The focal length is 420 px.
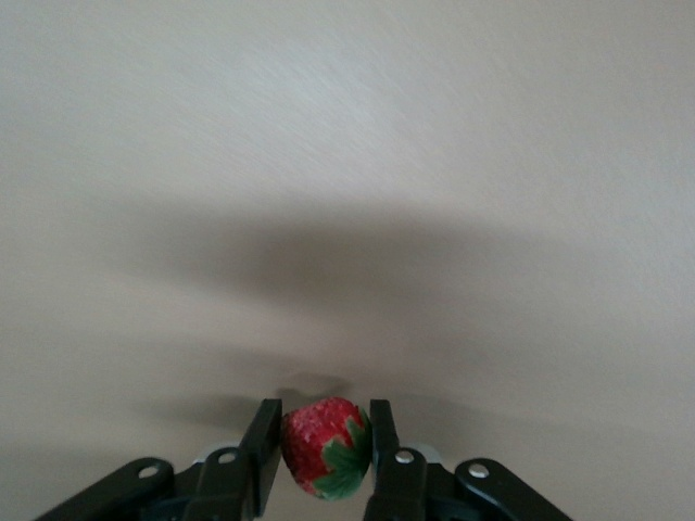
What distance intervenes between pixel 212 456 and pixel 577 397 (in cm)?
14.4

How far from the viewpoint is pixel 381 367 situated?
0.550 ft

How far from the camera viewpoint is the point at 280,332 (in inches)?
6.43

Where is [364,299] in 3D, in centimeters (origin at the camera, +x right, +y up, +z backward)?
(0.5, -1.3, -16.2)

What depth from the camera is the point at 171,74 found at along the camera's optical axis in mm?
144

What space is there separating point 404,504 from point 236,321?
0.10m

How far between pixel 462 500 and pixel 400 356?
0.07 meters

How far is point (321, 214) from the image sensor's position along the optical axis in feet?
0.51

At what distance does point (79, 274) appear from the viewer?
0.16 m

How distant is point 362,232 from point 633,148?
0.345ft

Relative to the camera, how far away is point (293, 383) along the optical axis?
0.550ft

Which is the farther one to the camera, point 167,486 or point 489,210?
point 489,210

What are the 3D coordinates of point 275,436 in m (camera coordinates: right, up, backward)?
(-0.027, -0.061, -0.149)

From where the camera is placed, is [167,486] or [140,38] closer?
[167,486]

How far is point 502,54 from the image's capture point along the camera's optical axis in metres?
0.15

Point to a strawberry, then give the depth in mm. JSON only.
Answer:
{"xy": [323, 446], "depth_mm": 131}

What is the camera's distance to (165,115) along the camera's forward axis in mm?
147

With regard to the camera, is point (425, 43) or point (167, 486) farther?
point (425, 43)
